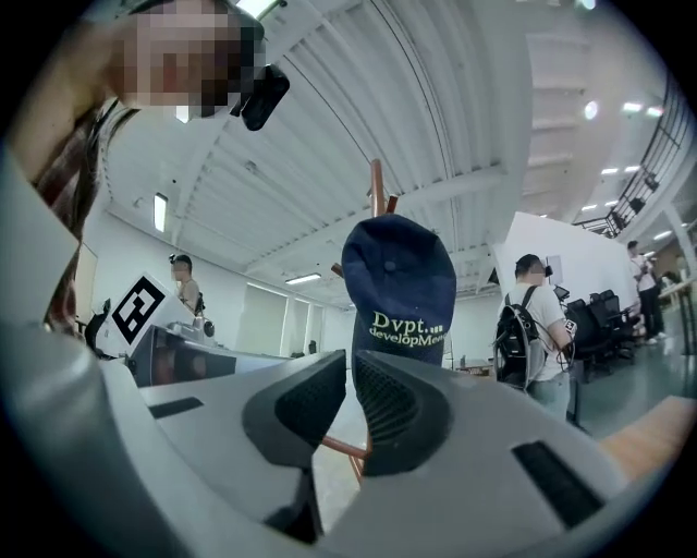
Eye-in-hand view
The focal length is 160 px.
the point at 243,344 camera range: 3.97 m
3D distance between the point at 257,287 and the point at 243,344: 1.73 m
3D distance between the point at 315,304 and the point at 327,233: 3.62 m
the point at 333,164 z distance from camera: 1.58 m
